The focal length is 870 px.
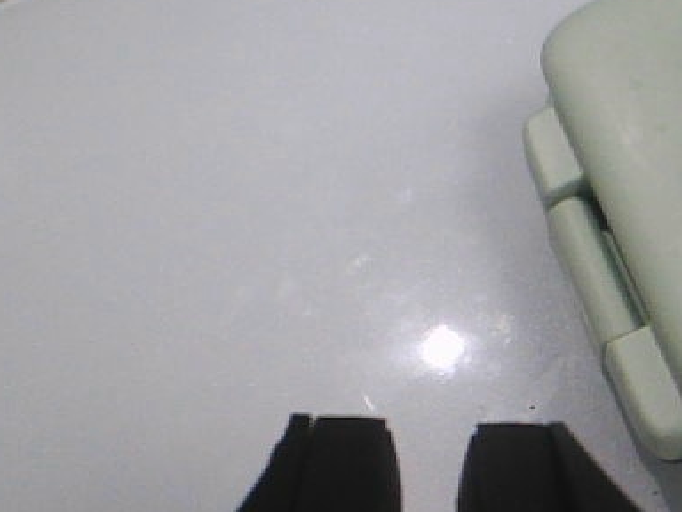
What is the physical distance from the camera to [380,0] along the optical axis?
620mm

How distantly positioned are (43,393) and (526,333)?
28.8 cm

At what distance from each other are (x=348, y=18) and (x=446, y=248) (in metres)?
0.21

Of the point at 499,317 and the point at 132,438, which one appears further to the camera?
the point at 132,438

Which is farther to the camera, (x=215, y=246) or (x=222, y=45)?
(x=222, y=45)

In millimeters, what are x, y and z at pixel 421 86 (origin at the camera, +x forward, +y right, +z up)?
(569, 53, 111)

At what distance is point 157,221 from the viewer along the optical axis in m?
0.58

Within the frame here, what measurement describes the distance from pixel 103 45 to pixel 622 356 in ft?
1.61

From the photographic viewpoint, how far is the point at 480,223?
1.644 ft

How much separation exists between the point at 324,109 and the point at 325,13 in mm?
88

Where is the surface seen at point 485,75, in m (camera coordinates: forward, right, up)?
(0.556, 0.093, 0.116)

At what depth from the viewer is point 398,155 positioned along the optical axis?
54.6cm

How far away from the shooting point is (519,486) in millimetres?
98

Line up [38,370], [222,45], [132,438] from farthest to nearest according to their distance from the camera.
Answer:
[222,45] → [38,370] → [132,438]

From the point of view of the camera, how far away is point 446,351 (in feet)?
1.53

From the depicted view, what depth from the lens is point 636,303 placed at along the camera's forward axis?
1.197ft

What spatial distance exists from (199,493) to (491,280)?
0.637ft

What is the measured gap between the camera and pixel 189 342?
0.52 meters

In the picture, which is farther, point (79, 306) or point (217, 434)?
point (79, 306)

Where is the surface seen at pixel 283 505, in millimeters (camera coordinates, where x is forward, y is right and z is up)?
(93, -6, -27)

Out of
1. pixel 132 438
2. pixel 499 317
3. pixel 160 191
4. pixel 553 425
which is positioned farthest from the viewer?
pixel 160 191

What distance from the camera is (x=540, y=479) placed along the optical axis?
9.9cm

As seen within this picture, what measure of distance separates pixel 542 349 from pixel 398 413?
83mm
